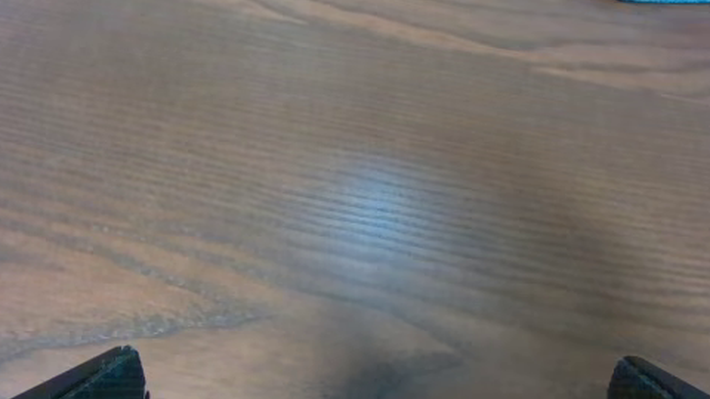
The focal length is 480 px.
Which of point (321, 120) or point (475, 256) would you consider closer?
point (475, 256)

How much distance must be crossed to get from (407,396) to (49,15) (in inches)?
11.17

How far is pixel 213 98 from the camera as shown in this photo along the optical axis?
0.838ft

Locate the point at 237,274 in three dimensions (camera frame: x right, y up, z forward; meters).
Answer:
(-0.049, -0.032, 0.203)

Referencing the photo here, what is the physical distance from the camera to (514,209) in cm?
22.9

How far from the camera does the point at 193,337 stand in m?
0.19

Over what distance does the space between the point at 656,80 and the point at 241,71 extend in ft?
0.80

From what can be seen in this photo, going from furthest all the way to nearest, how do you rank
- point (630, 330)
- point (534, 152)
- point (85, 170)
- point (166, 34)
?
point (166, 34), point (534, 152), point (85, 170), point (630, 330)

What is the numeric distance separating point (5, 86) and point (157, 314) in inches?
6.11

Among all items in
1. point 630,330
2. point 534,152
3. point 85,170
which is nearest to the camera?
point 630,330

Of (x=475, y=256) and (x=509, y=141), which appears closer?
(x=475, y=256)

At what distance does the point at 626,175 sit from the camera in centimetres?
24.4

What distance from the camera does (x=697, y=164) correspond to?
0.824ft

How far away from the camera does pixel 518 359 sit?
190 mm

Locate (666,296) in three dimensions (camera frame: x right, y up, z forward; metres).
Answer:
(0.141, -0.044, 0.208)

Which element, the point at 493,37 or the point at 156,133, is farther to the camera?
the point at 493,37

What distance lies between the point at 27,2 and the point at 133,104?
0.353 feet

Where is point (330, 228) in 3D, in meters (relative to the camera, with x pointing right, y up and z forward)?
(-0.011, -0.013, 0.218)

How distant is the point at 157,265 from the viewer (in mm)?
204

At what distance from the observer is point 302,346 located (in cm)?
18.8

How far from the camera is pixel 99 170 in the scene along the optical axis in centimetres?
22.7

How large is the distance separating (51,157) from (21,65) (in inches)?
2.65

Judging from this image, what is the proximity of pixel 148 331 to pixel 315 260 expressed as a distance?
7.1 cm
